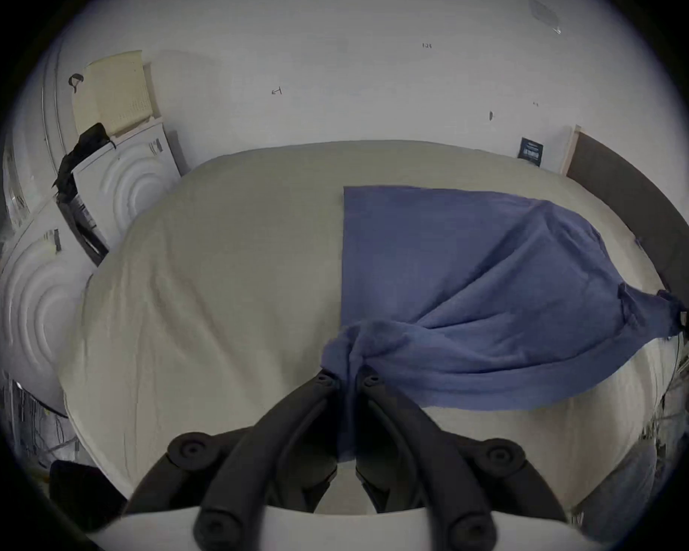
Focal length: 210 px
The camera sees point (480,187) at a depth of 42.6 cm.
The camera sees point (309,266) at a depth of 27.4 cm.
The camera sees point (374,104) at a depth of 70.7 cm.
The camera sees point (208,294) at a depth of 25.3 cm.
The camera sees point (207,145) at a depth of 82.8 cm.
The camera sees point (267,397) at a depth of 16.8 cm.
